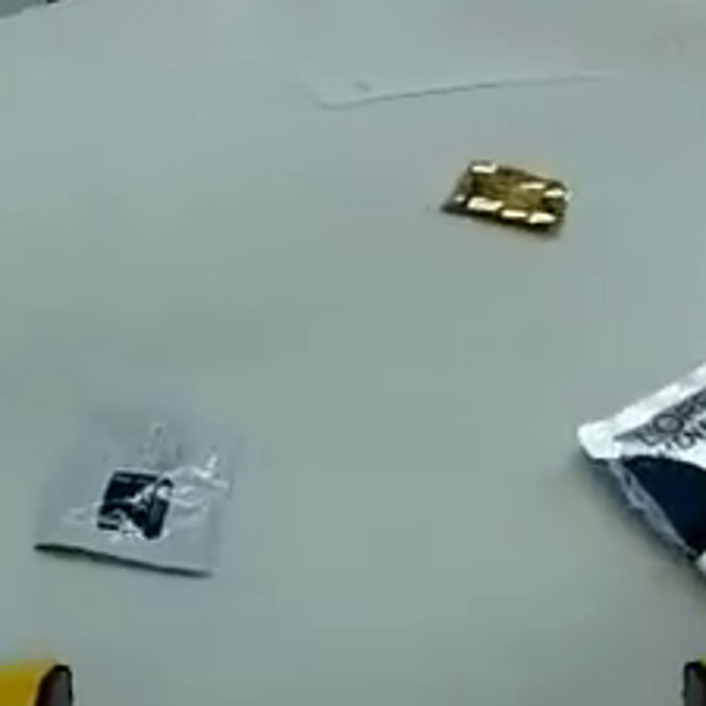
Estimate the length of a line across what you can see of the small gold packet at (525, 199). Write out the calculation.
Physical size: about 6.3 cm
Edge pixels: (455, 183), (565, 209)
Size in pixels = sqrt((565 - 455)^2 + (209 - 183)^2) = 113 px
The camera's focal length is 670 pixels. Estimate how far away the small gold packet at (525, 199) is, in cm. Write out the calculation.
Distance from the camera = focal length * physical size / size in pixels = 670 * 6.3 / 113 = 37.4 cm
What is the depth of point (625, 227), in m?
0.346
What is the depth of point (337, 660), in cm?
17.5
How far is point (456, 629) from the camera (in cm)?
18.3
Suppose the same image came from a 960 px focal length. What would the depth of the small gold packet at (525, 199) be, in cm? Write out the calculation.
Distance from the camera = focal length * physical size / size in pixels = 960 * 6.3 / 113 = 53.5 cm
